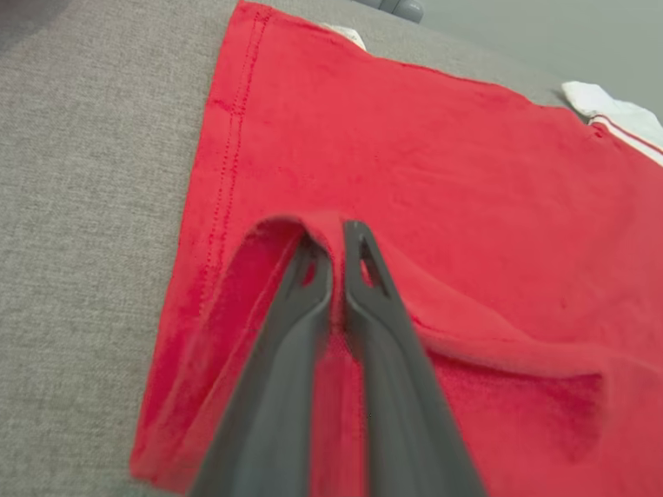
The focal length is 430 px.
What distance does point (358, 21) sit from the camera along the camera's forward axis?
278mm

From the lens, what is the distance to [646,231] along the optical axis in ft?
0.869

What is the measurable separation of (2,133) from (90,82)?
1.60 inches

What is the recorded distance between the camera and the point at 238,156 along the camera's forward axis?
17.6 centimetres

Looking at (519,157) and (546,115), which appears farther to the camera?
(546,115)

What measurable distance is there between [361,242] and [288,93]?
5.25 inches

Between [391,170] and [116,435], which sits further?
[391,170]

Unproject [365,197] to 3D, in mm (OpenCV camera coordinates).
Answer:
(16, -23, 194)

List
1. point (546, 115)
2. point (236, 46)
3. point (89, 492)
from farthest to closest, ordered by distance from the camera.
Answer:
point (546, 115) > point (236, 46) > point (89, 492)

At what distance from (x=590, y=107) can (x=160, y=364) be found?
35.3 centimetres

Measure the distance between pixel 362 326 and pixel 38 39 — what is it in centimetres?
19.3

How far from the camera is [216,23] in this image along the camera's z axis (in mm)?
217

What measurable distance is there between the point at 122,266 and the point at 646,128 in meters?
0.402

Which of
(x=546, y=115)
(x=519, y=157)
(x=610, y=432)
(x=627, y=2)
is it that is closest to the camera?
(x=610, y=432)

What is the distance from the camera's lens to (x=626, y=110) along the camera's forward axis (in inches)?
13.71

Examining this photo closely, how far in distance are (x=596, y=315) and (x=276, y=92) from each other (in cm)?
19.4

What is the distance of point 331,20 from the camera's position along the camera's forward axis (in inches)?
10.45

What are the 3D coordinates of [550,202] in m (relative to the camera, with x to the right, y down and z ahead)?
(0.125, -0.026, 0.241)

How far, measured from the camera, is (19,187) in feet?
0.468

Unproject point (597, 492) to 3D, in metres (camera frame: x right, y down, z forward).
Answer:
(0.104, 0.095, 0.171)

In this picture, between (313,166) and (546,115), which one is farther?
(546,115)

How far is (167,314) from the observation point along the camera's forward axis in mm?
140

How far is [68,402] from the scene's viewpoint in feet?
0.409
